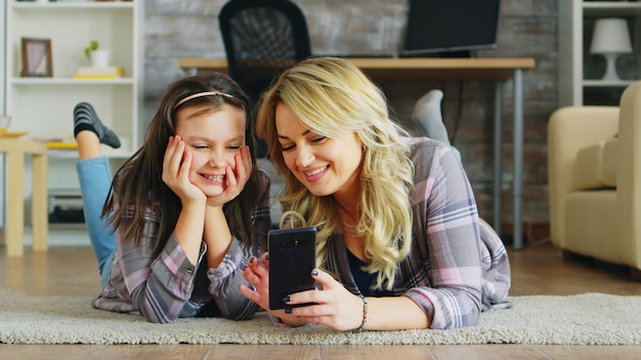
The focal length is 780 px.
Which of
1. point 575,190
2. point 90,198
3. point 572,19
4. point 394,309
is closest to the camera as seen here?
point 394,309

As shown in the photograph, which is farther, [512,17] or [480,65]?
[512,17]

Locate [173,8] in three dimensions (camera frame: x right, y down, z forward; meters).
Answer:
(-0.71, -0.82, 3.76)

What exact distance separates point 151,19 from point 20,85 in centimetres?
72

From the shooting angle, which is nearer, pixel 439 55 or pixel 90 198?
pixel 90 198

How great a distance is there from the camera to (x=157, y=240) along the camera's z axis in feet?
4.52

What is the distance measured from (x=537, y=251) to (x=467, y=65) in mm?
835

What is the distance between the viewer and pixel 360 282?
139 centimetres

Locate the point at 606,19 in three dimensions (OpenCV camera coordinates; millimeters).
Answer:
(1289, -722, 3525)

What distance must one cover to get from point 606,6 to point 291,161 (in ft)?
8.98

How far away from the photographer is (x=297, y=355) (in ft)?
3.68

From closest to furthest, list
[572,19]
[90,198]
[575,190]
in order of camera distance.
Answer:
[90,198] < [575,190] < [572,19]

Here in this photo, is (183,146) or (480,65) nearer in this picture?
(183,146)

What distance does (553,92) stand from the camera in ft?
12.4

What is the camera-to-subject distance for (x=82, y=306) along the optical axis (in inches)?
65.3

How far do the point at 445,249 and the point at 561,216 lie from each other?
5.79 feet

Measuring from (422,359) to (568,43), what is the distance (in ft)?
9.18

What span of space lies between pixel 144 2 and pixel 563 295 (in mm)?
2599

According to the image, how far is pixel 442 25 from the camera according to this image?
3504 mm

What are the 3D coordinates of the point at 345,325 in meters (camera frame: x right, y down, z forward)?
(0.04, 0.21, 1.14)

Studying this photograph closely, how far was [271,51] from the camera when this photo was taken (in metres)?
2.95

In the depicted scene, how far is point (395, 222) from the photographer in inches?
50.9

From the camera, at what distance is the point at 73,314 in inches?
59.8
